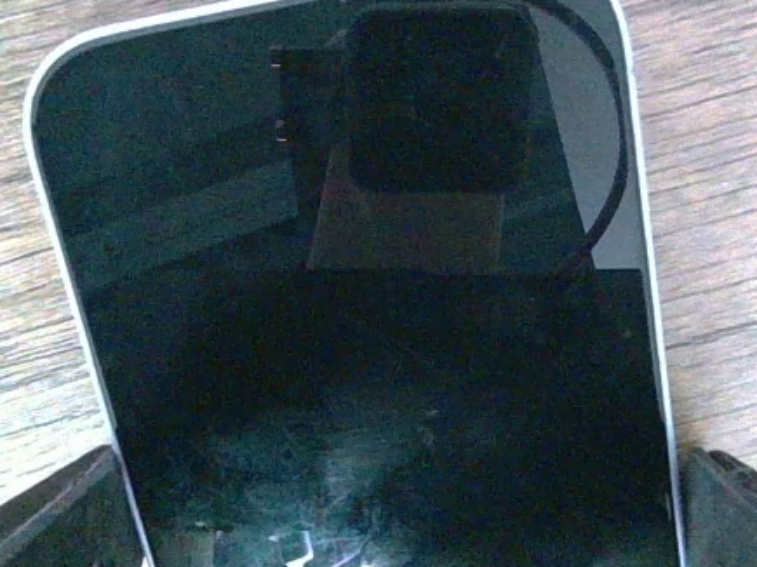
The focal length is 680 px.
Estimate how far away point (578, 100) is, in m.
0.083
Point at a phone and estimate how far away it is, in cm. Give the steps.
Position in the image: (347, 206)
Edge pixels: (91, 361), (656, 297)
Apparent span = √((656 - 91)² + (361 - 297)²) = 569 px
Physical span ≈ 7.4 cm
Distance = focal length · physical span / apparent span = 680 · 7.4 / 569 = 8.8 cm
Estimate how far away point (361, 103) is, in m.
0.083
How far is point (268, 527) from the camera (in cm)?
9.2
